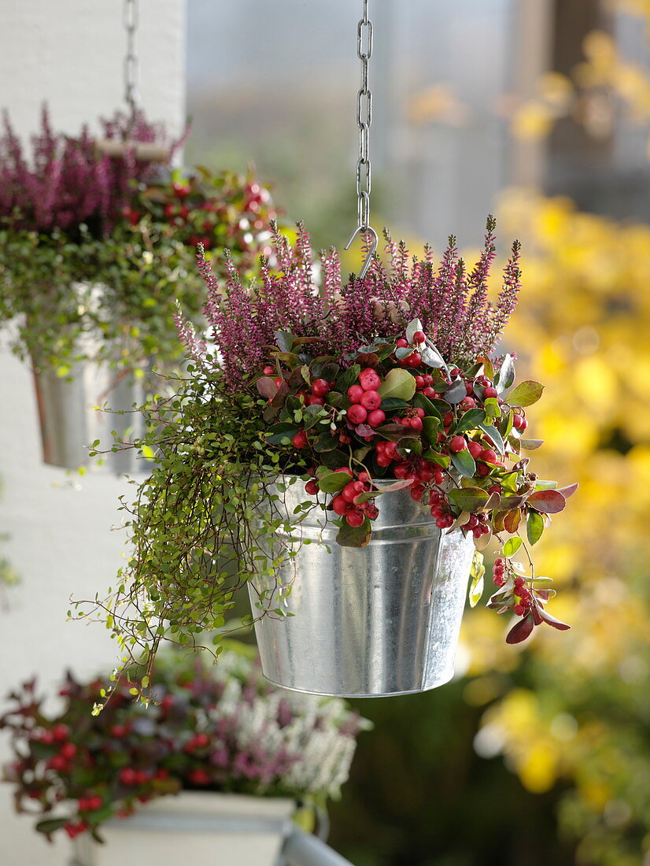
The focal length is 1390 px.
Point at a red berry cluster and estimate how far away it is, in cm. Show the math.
Location: (366, 400)
Endpoints: (365, 423), (367, 367)
Size in pixels = sqrt((367 - 365)^2 + (423 - 367)^2) = 56 px
Physical size: about 4.5 cm
Distance from the camera = focal length * physical size / size in pixels = 1390 * 4.5 / 56 = 111.7 cm
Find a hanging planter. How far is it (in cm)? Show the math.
Location: (340, 472)
Endpoints: (264, 669), (489, 223)
Size in pixels = sqrt((489 - 264)^2 + (669 - 223)^2) = 500 px
Physical size: about 42.8 cm
Distance from the camera = focal length * physical size / size in pixels = 1390 * 42.8 / 500 = 119.0 cm
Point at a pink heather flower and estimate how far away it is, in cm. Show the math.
Location: (354, 302)
Endpoints: (180, 326), (518, 292)
Size in pixels = sqrt((518 - 180)^2 + (326 - 292)^2) = 340 px
Physical size: about 29.2 cm
Distance from the camera = focal length * physical size / size in pixels = 1390 * 29.2 / 340 = 119.4 cm
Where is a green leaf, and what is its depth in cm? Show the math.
Location: (476, 579)
Endpoints: (474, 606), (478, 551)
Size in pixels = sqrt((478 - 474)^2 + (606 - 551)^2) = 55 px
Physical size: about 4.8 cm
Distance from the camera = focal length * physical size / size in pixels = 1390 * 4.8 / 55 = 121.3 cm
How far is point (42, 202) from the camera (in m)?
1.583
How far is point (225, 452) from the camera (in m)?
1.172
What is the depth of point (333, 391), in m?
1.140
